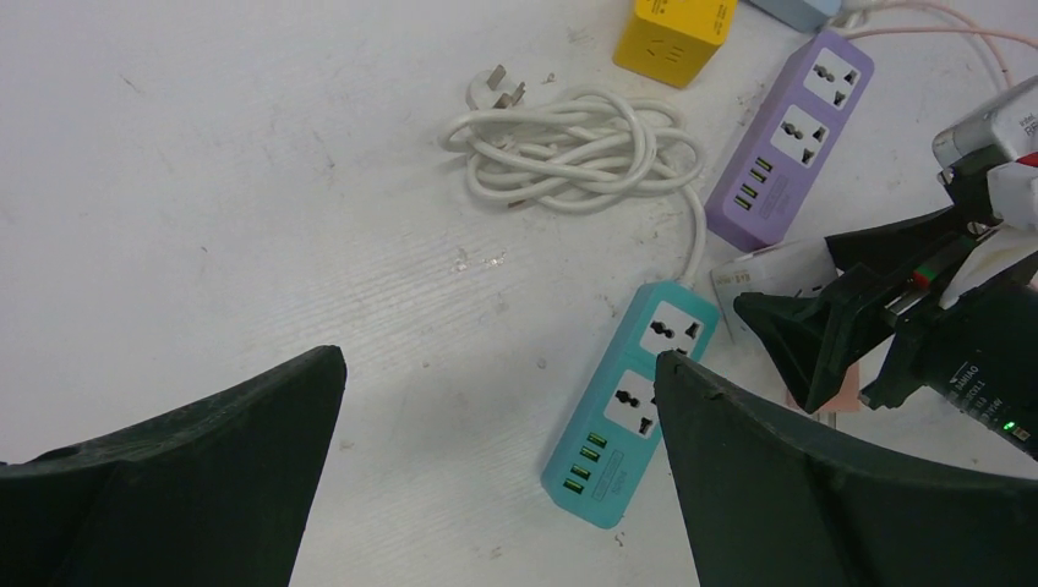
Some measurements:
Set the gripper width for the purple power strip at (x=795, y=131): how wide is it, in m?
0.06 m
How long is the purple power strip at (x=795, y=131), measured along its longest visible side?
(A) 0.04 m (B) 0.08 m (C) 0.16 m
(C) 0.16 m
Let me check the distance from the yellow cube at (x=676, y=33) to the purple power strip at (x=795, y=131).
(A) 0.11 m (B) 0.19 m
(A) 0.11 m
